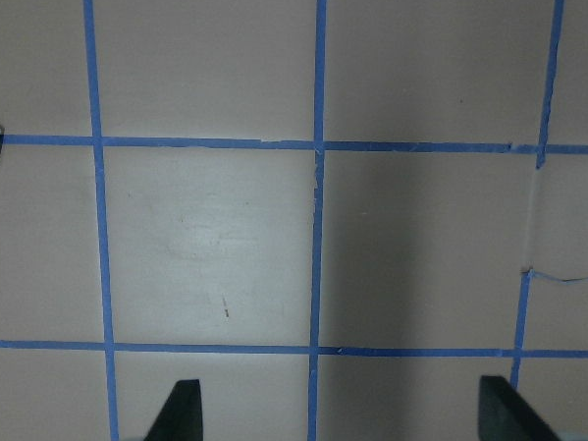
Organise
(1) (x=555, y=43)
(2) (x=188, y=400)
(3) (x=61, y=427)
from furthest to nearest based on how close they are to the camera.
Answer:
(3) (x=61, y=427) → (1) (x=555, y=43) → (2) (x=188, y=400)

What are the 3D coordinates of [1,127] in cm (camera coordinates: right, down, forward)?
(-31.5, -10.0, 49.5)

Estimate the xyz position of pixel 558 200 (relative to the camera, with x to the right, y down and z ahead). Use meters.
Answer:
(0.294, -0.022, 0.501)

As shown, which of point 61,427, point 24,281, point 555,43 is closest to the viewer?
point 555,43

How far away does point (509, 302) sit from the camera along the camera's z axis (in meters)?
0.524

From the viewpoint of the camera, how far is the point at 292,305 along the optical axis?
528mm

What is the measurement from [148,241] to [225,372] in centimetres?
18.1

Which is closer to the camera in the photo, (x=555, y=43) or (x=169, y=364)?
(x=555, y=43)

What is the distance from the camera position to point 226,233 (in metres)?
0.513

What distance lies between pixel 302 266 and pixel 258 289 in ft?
0.189

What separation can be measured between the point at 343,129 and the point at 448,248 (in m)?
0.179

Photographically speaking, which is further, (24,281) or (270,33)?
(24,281)

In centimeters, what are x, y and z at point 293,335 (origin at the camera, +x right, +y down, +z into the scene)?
(-0.1, 13.5, 53.4)

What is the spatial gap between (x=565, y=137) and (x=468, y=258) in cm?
16.7

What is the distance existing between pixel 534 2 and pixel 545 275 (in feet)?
0.969

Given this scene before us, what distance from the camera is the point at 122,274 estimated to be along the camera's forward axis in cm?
52.4

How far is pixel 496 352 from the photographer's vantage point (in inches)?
21.06

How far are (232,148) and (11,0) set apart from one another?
10.59 inches

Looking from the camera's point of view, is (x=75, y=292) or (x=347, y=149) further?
(x=75, y=292)

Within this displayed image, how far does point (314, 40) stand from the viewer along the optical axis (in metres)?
0.474

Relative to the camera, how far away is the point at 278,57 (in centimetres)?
47.8

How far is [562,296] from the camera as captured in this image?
1.710 ft

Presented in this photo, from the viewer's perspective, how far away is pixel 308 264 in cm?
51.9
